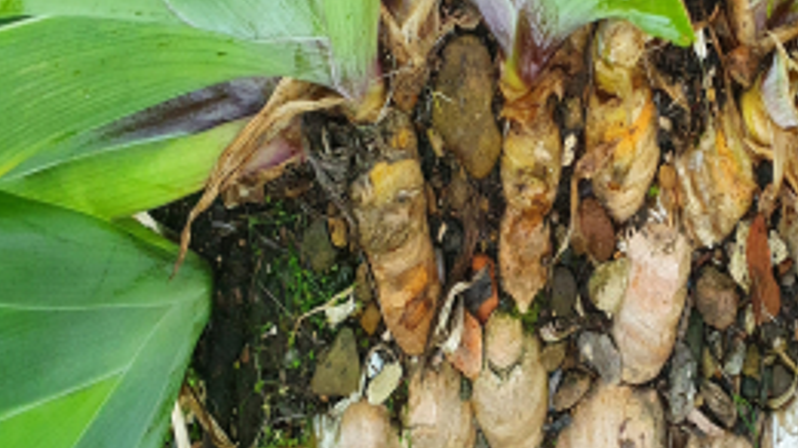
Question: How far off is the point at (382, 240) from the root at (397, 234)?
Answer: about 0.6 cm

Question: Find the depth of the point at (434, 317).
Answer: about 50.0 cm

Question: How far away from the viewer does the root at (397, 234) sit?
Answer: about 47.4 cm

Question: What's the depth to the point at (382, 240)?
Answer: about 47.5 cm

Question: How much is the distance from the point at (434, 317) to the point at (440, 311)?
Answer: about 0.3 cm

